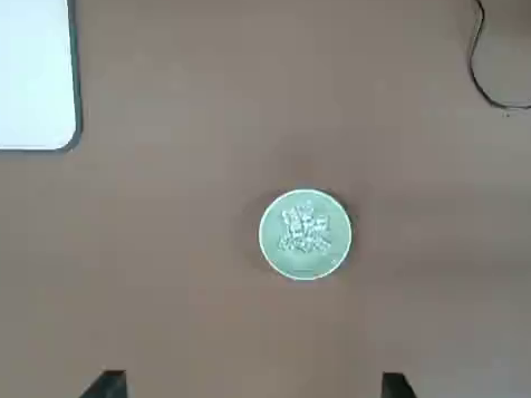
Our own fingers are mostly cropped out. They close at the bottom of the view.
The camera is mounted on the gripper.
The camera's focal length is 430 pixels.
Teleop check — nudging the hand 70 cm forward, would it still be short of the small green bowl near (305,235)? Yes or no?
no
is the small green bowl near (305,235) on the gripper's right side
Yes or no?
yes
